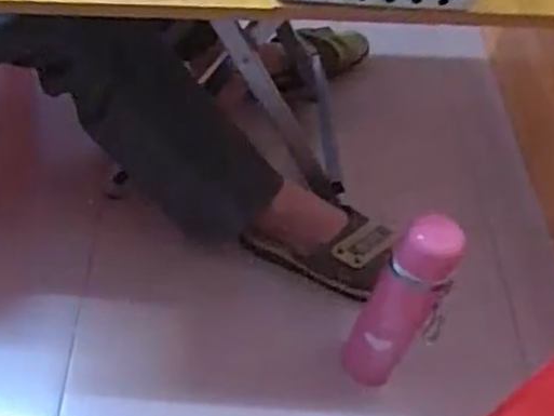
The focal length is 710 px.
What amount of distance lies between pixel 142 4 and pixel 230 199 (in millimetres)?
429

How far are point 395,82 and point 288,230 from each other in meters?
0.459

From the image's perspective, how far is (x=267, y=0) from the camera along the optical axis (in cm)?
61.9

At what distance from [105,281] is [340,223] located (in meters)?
0.368

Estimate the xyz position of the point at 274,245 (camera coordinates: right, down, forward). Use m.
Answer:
(-0.008, 0.053, 1.032)

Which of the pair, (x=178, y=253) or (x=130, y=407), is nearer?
(x=130, y=407)

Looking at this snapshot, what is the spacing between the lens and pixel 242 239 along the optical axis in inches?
40.54

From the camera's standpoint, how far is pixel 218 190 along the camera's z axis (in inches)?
39.20

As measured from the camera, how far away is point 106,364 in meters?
0.927

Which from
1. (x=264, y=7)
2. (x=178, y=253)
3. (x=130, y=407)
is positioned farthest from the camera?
(x=178, y=253)

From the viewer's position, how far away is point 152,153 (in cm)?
95.8

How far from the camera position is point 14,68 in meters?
0.822

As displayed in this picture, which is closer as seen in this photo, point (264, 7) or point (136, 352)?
point (264, 7)

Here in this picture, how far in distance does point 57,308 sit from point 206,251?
0.757 ft

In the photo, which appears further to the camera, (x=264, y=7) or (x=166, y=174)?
(x=166, y=174)

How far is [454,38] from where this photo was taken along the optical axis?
1293 millimetres

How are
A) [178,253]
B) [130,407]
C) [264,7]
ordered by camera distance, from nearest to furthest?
[264,7] → [130,407] → [178,253]

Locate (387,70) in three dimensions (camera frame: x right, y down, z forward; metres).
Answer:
(0.192, -0.251, 1.343)

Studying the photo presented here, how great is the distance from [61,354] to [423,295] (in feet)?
1.509

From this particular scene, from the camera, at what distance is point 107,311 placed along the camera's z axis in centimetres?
96.8

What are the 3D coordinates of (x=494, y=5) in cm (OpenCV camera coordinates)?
(18.0, -17.3, 64.4)

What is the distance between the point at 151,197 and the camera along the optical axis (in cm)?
99.6

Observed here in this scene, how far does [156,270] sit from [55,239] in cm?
16.2
